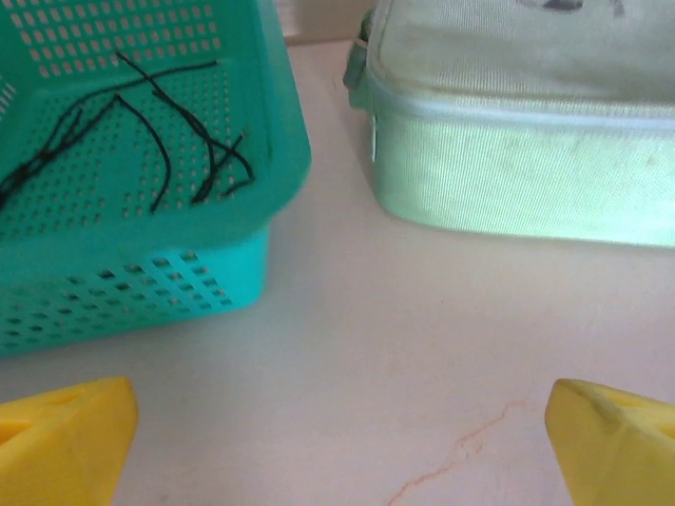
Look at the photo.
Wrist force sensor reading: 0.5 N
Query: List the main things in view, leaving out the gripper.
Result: teal plastic basket, black cords, pale green case
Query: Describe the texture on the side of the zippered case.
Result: fine vertical ribbing
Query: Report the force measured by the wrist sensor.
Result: The wrist force sensor reads 0.5 N.
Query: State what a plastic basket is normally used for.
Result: holding and storing small items
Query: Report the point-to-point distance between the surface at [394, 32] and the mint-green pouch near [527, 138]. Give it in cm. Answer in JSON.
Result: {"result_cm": 9.7}
